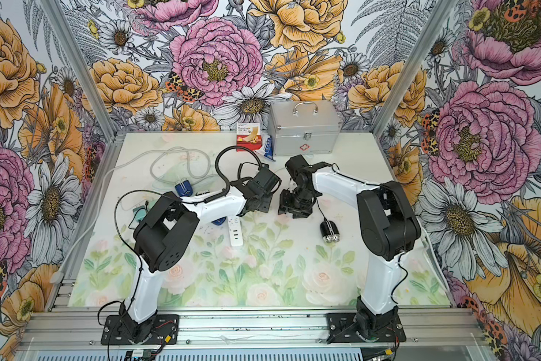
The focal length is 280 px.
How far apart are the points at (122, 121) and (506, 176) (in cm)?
130.2
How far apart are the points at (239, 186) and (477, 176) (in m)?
0.661
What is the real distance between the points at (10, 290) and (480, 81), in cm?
134.7
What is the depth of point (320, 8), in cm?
87.6
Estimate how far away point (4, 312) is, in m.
0.684
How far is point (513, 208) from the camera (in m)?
0.672
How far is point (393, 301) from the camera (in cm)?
63.0
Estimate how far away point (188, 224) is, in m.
0.510
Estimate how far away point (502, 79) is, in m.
0.692
